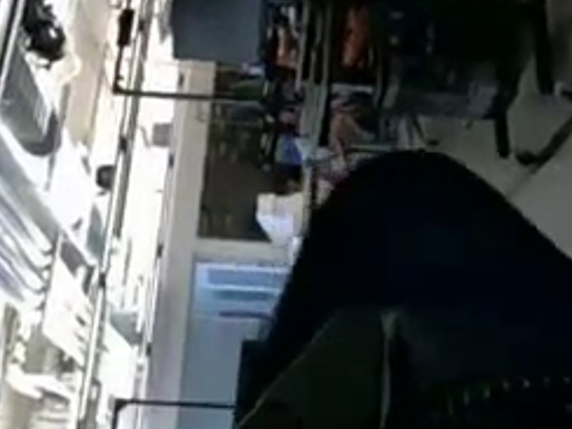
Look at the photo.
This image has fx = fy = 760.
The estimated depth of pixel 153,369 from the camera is 415 cm.
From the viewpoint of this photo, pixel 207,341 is 413 cm away.
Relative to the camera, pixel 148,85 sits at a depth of 415 cm.
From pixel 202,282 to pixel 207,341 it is 32 cm.
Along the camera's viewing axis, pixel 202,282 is 415 cm out.
